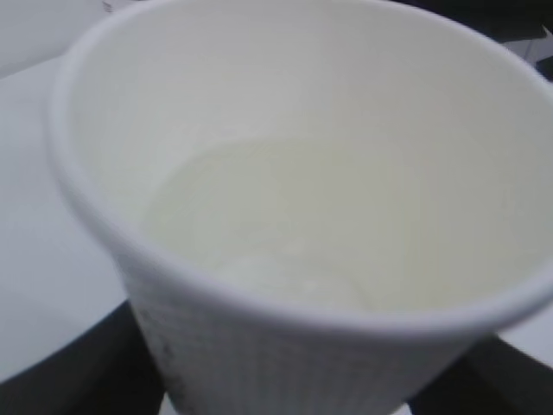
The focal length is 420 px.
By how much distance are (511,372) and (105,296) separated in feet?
0.732

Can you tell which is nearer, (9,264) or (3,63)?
(9,264)

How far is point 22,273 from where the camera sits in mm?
253

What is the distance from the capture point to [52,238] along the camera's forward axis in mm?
278

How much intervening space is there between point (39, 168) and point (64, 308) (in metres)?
0.150

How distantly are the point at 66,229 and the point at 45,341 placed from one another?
8.7 centimetres

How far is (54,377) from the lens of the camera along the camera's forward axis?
0.067 m

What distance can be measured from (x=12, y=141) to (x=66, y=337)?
222mm

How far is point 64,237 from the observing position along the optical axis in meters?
0.280

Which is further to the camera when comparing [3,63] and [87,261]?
[3,63]

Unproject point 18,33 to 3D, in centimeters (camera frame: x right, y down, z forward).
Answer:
(-29.1, -18.1, 48.3)

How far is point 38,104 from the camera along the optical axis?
0.424m

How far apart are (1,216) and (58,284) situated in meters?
0.082

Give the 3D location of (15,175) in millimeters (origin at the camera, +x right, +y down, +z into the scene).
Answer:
(-201, -14, 329)

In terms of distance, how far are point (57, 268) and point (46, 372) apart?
0.214 meters

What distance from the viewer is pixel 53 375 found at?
0.220 feet

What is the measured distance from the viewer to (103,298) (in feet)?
0.798

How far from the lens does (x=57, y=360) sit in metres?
0.071

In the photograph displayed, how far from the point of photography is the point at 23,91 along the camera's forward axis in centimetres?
44.4

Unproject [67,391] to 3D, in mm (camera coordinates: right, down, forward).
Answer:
(-31, 30, 64)
